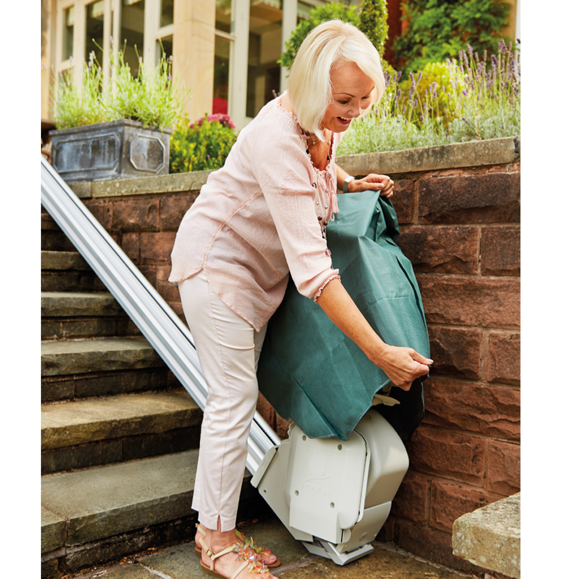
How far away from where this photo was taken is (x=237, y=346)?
194cm

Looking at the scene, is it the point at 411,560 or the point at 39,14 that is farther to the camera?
the point at 411,560

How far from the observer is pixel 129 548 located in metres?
2.15

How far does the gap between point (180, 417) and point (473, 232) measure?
1.47 m

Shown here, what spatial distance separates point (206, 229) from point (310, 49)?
24.0 inches

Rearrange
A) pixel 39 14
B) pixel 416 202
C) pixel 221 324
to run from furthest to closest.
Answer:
1. pixel 416 202
2. pixel 221 324
3. pixel 39 14

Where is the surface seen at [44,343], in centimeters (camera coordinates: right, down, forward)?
(-113, 26, 298)

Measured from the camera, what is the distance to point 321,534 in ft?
6.61

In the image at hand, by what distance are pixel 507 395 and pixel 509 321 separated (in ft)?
0.83

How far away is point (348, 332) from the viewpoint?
5.50 ft

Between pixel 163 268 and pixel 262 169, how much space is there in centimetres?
171

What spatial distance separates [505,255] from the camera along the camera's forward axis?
6.86 ft

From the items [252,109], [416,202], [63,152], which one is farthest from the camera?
[252,109]

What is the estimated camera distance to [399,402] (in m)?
2.05

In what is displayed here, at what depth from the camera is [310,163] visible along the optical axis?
1742 millimetres

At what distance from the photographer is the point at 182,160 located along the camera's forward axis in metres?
4.23

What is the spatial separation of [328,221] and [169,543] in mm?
1300

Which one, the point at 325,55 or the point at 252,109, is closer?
the point at 325,55

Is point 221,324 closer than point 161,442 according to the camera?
Yes

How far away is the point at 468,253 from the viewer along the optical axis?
2.17m

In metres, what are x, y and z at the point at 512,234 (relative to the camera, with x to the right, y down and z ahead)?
(0.78, -0.19, 2.08)

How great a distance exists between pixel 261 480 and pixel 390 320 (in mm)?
846

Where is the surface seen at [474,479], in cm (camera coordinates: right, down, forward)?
(67, 66, 217)
